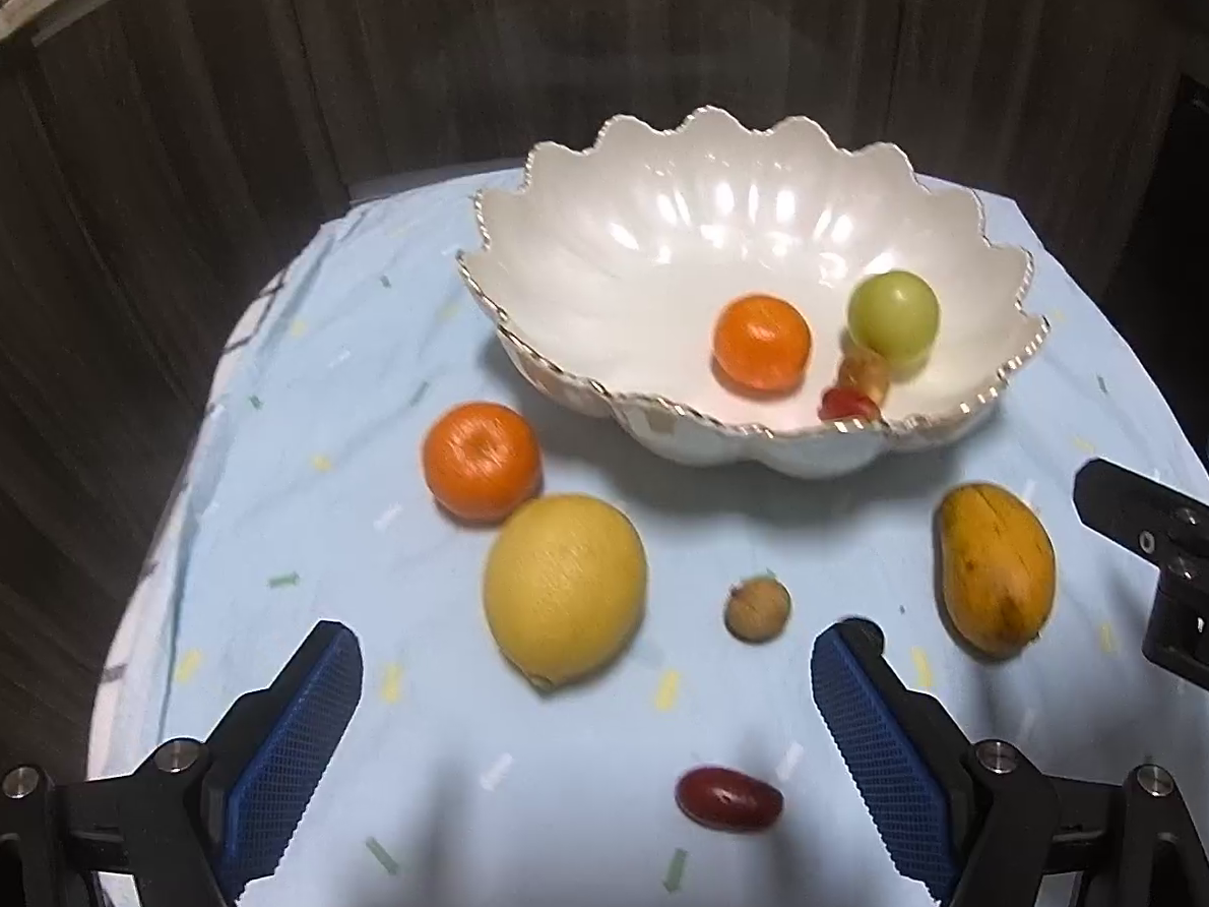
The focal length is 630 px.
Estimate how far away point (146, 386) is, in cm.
73.9
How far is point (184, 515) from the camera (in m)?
0.25
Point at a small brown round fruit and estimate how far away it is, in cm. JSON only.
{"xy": [759, 604], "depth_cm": 20.6}
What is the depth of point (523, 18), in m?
0.47
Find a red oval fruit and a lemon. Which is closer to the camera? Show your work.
Red oval fruit: pixel (720, 797), depth ≈ 16.6 cm
Lemon: pixel (568, 572), depth ≈ 18.6 cm
Depths: 16.6 < 18.6
Answer: red oval fruit
